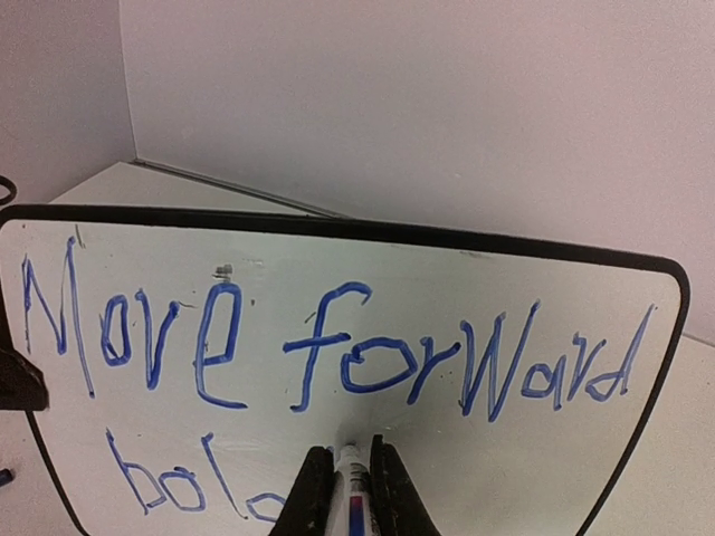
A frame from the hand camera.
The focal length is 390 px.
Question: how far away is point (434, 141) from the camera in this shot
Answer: 44.7 cm

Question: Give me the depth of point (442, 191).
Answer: 48.0 cm

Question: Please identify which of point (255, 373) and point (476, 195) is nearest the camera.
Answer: Point (255, 373)

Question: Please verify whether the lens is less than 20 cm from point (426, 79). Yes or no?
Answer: No

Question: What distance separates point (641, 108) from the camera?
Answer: 31.2 cm

